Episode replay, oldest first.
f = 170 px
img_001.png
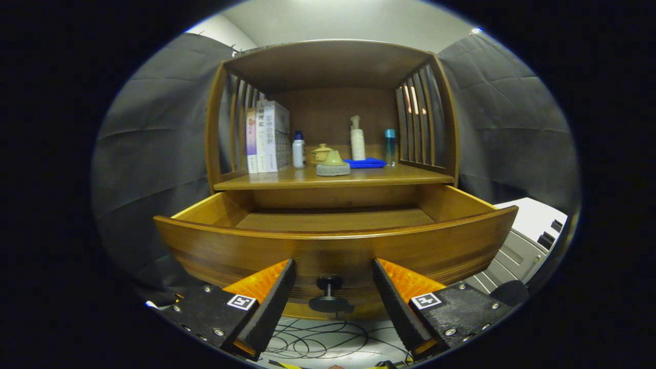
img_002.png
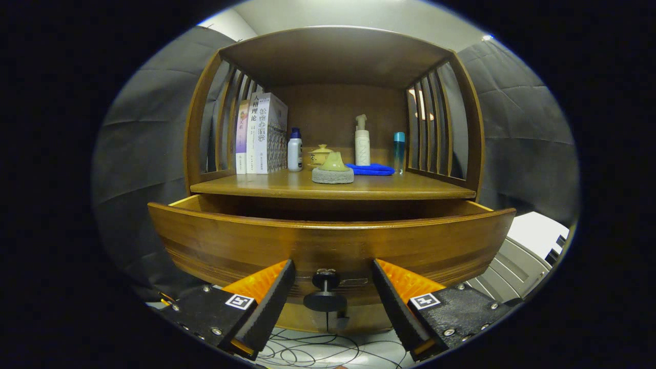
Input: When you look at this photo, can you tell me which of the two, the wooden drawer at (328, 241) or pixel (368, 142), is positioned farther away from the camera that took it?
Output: pixel (368, 142)
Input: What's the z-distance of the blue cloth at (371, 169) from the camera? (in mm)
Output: ~411 mm
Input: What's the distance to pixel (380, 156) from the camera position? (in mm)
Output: ~558 mm
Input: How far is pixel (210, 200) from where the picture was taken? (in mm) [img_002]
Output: ~263 mm
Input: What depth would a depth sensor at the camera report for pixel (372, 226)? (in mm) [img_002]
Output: ~133 mm
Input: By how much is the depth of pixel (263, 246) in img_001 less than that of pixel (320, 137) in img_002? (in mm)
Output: 406 mm
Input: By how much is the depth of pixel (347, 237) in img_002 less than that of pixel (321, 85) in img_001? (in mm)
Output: 393 mm
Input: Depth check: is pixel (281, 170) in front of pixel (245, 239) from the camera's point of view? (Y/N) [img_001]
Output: N
